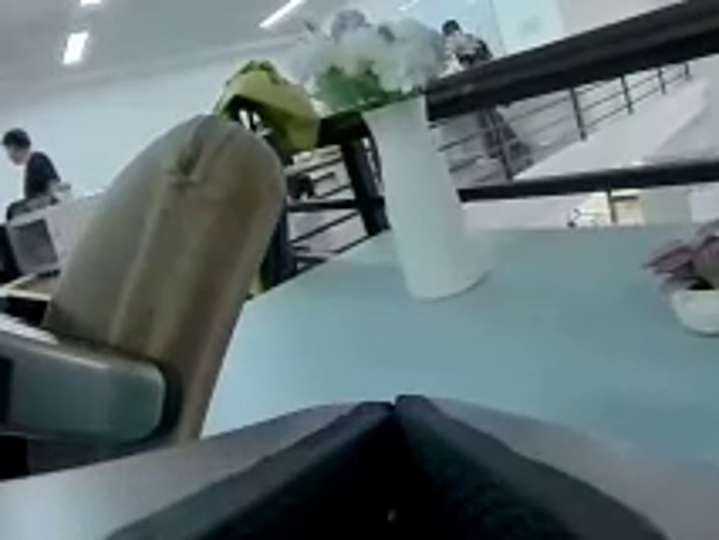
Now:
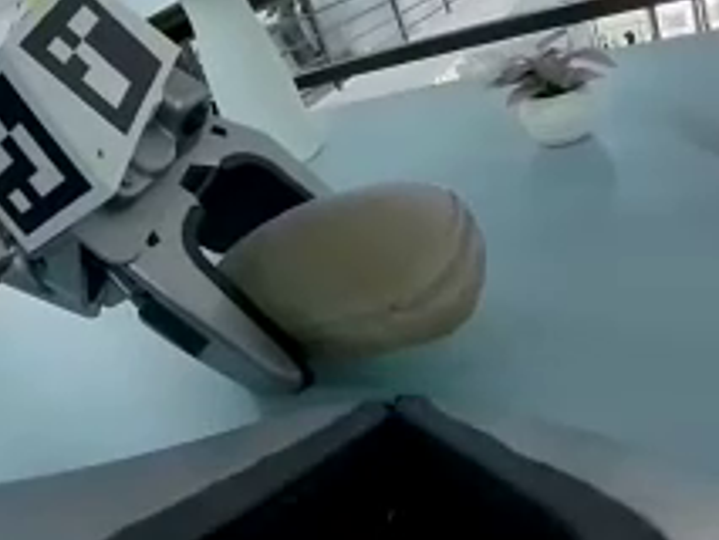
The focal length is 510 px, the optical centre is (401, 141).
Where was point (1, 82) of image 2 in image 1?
moved
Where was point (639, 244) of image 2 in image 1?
out of view
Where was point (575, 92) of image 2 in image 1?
out of view
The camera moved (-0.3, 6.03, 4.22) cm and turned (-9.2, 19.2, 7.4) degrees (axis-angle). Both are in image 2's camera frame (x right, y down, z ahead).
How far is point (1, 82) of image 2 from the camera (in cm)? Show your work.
In image 1: it moved, so can't triangulate
Depth ≈ 15.0 cm
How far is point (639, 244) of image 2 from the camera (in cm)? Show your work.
In image 1: out of view, so can't triangulate
Depth ≈ 24.7 cm
